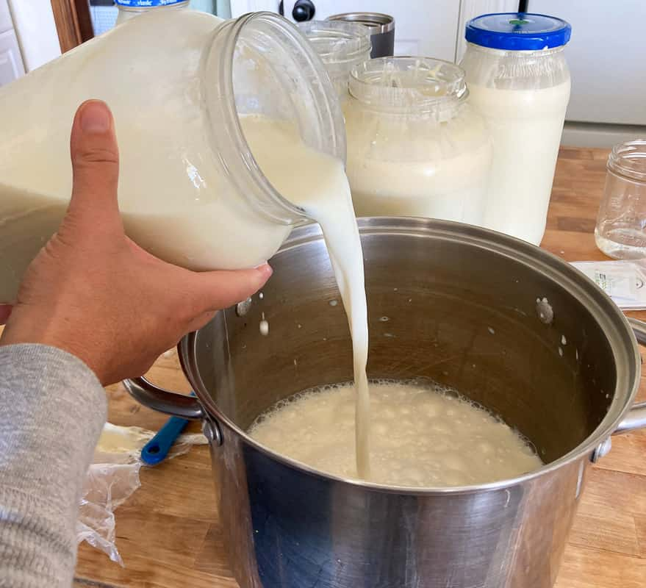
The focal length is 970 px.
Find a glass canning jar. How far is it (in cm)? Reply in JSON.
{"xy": [414, 141], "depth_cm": 86.3}
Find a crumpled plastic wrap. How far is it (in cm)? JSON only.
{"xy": [116, 481], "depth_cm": 80.5}
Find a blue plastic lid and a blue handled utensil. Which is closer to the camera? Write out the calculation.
Blue plastic lid: at (517, 31), depth ≈ 91.8 cm
Blue handled utensil: at (163, 440), depth ≈ 82.8 cm
Compare the depths: 82.8 < 91.8
Closer to the camera: blue handled utensil
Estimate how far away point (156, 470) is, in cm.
81.8
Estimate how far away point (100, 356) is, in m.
0.603
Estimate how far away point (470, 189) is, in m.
0.886
